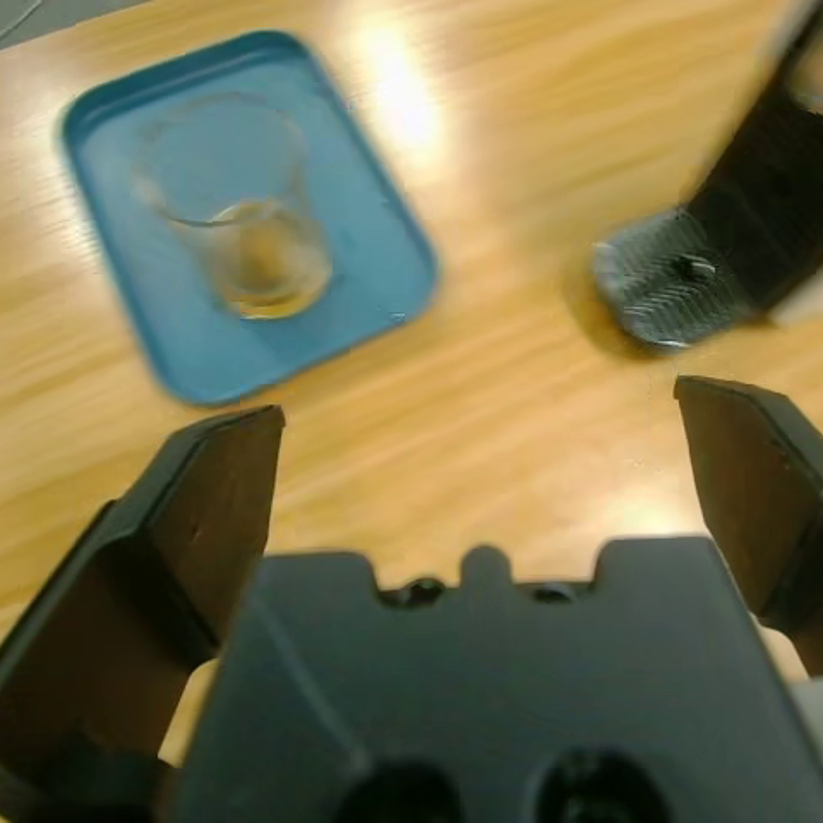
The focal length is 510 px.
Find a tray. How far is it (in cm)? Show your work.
Location: (210, 355)
Opposite edges: (108, 269), (373, 152)
Span in the image = sqrt((373 - 108)^2 + (269 - 152)^2) = 290 px
Real span: about 17.1 cm
Distance = focal length * real span / span in the image = 510 * 17.1 / 290 = 30.1 cm
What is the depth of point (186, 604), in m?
0.080
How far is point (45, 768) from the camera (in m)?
0.056
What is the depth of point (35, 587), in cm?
24.5
